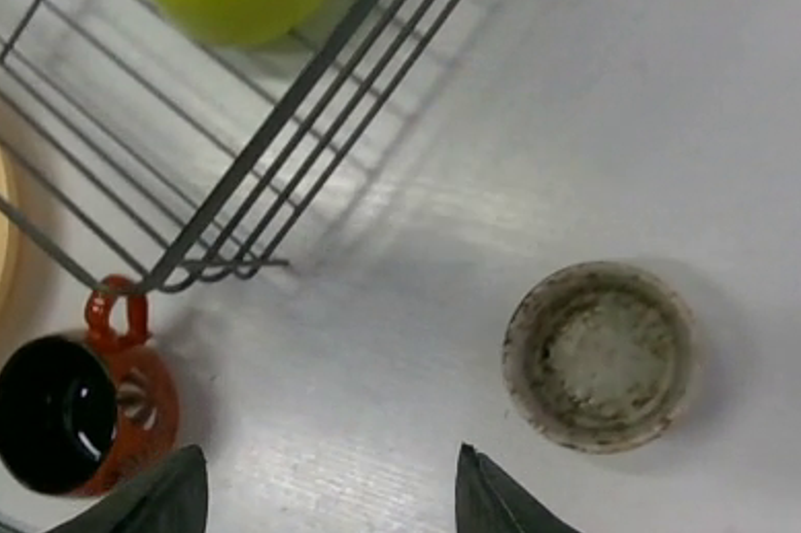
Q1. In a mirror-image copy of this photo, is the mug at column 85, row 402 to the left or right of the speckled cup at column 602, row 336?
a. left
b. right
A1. b

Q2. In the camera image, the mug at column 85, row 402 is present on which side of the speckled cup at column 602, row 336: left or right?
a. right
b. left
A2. b

